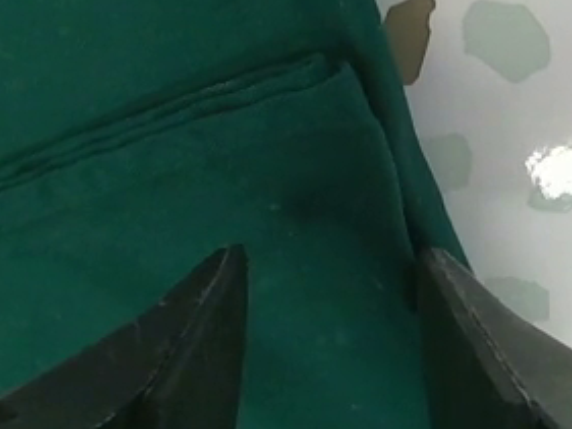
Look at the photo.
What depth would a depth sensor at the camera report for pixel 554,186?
16.1 cm, roughly.
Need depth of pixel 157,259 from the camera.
Estimated at 17.5 cm.
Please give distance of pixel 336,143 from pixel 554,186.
Just about 4.6 cm.
